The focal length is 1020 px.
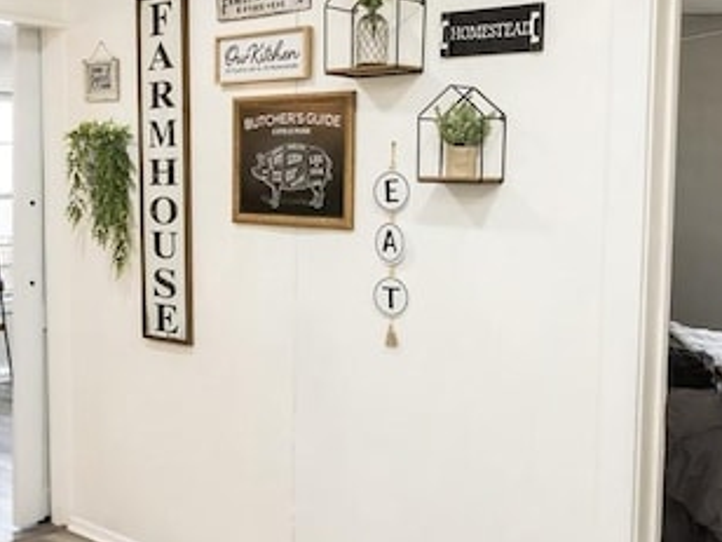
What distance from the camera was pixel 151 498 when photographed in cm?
395

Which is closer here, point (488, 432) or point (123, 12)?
point (488, 432)

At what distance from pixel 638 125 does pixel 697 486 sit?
6.22ft

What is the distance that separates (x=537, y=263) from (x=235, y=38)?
1.38m

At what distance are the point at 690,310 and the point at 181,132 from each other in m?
4.62

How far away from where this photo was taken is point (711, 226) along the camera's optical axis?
7057mm

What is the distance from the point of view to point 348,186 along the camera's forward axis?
3206 millimetres

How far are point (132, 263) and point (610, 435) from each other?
6.68ft

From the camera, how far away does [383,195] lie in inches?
123

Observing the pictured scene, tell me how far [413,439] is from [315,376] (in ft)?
1.41

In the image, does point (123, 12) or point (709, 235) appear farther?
point (709, 235)

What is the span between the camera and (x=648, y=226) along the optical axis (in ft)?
8.58

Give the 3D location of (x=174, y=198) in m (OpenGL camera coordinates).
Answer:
(-0.69, 0.27, -3.74)

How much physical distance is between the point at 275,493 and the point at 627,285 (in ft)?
4.90

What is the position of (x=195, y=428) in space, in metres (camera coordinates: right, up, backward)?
(-0.62, -0.59, -3.75)

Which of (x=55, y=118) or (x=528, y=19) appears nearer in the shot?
(x=528, y=19)

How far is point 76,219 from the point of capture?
414cm

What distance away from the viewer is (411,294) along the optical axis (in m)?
3.08

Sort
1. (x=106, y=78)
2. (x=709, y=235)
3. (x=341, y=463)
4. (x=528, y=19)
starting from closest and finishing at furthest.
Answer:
(x=528, y=19)
(x=341, y=463)
(x=106, y=78)
(x=709, y=235)

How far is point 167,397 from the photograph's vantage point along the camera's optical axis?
3849 mm

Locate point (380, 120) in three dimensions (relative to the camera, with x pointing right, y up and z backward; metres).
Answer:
(0.06, 0.46, -3.12)

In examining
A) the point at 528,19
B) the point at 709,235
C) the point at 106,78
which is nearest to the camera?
the point at 528,19

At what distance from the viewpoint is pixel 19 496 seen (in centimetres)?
430
